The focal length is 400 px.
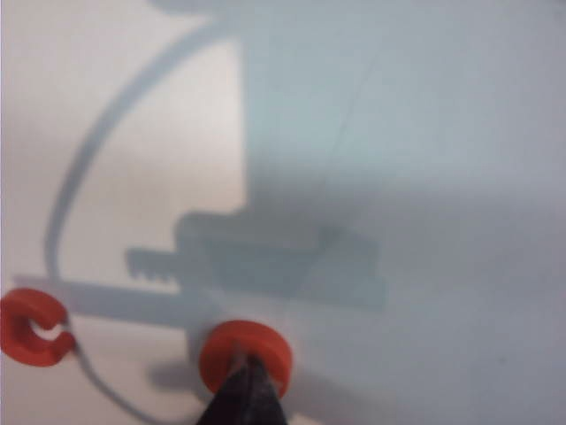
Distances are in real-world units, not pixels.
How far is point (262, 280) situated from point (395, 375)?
1.65 inches

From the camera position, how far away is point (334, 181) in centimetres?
8.4

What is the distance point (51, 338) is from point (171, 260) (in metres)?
0.048

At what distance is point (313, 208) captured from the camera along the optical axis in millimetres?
87

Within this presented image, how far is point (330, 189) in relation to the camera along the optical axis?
84 millimetres

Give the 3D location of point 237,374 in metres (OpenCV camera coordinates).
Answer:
(-0.011, 0.035, 0.087)

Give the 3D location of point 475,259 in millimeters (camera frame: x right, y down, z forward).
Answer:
(40, 10, 86)

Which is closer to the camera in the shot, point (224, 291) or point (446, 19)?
point (446, 19)

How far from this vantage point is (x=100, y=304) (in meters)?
0.108

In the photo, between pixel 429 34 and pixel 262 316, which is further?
pixel 262 316

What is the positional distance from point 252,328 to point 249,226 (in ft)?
0.086

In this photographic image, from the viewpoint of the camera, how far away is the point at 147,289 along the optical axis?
0.103 metres

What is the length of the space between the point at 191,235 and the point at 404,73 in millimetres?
58

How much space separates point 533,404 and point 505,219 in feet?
0.171

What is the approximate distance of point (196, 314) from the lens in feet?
0.340

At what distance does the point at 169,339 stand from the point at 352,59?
8.4 centimetres

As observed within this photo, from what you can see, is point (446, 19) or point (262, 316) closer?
point (446, 19)

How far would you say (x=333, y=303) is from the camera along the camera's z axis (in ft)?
0.315

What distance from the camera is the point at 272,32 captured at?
74mm

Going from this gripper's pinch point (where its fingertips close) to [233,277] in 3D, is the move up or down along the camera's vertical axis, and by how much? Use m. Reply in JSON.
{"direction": "up", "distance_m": 0.021}

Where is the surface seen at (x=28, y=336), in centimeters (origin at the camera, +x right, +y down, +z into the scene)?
(-7.3, 3.5, 11.3)

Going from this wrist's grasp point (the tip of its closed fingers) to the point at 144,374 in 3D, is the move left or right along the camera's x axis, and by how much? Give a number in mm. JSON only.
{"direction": "left", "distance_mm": 32}

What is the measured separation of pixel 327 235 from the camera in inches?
3.50

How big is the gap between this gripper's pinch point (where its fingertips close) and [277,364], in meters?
0.006

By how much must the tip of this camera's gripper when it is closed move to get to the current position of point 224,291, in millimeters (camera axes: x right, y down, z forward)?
(-7, -17, 4)
